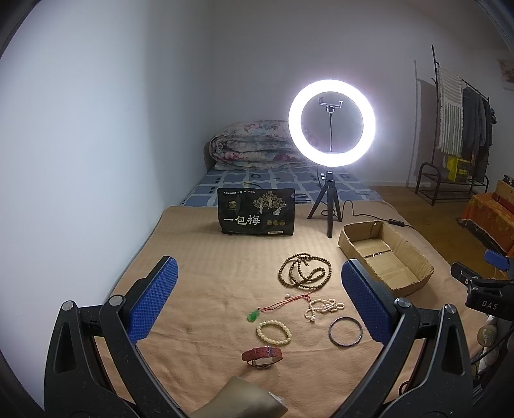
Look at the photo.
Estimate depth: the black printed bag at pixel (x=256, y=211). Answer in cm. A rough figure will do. Approximately 59 centimeters.
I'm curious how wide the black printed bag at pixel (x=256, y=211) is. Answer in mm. I'd estimate 144 millimeters.
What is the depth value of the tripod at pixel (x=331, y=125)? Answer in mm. It's roughly 501 millimeters from the lens.
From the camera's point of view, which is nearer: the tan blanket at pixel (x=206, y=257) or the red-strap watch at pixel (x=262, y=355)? The closer one is the red-strap watch.
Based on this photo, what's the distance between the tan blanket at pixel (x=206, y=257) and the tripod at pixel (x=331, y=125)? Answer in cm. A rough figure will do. I'd say 50 centimeters.
